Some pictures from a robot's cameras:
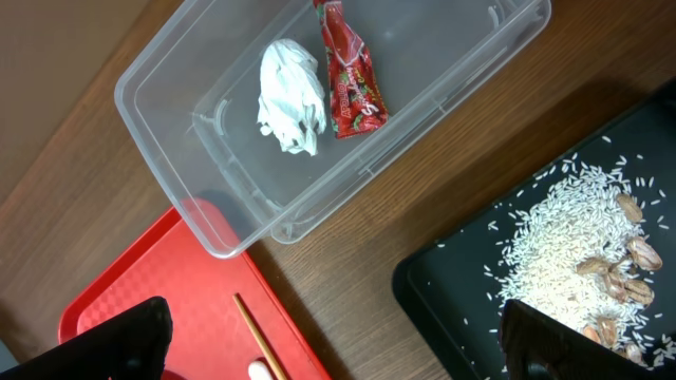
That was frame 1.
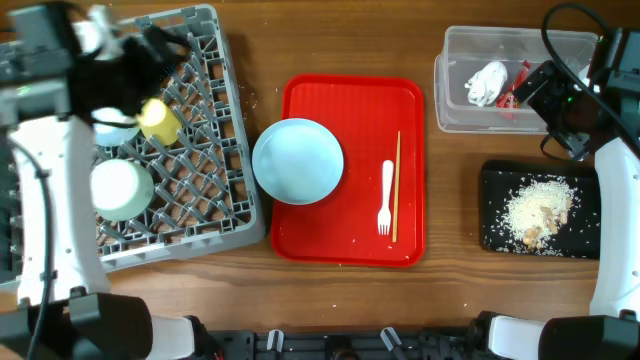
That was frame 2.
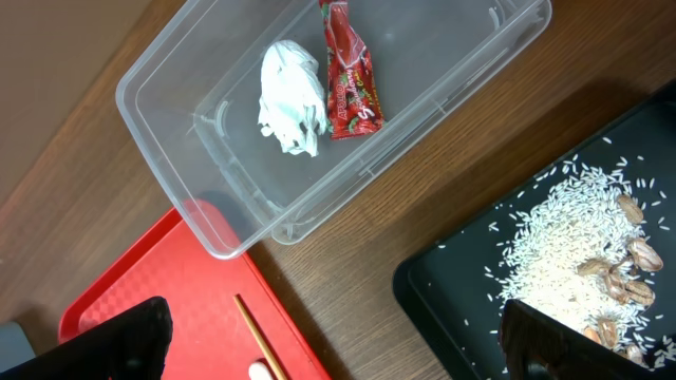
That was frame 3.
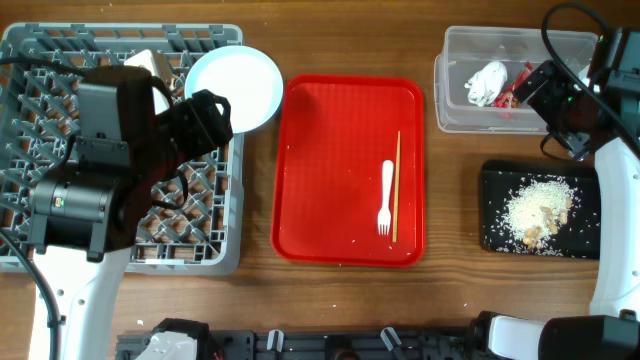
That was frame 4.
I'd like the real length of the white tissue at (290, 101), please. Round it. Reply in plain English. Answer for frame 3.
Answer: About 10 centimetres.
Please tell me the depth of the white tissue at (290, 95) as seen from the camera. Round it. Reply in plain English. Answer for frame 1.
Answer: The camera is 32 centimetres from the white tissue at (290, 95).
